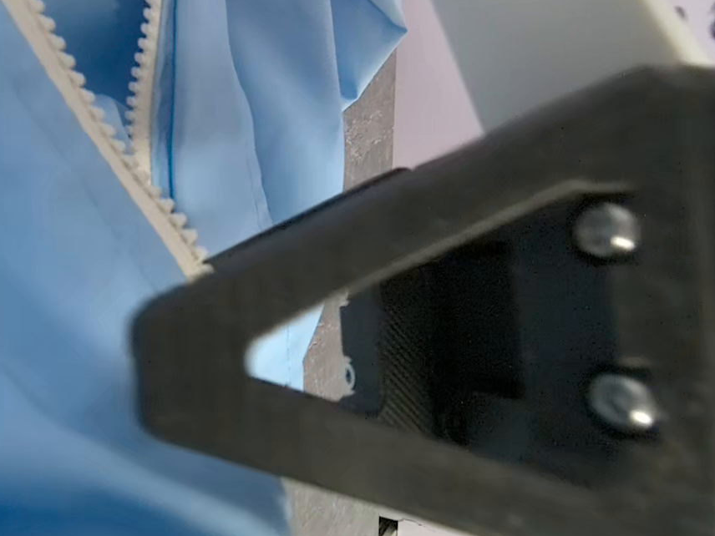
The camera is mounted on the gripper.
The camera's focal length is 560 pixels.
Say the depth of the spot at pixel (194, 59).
About 6.5in
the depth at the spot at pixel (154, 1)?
About 6.0in
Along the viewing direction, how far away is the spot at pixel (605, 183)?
About 3.1in
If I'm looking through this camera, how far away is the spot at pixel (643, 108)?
About 3.1in
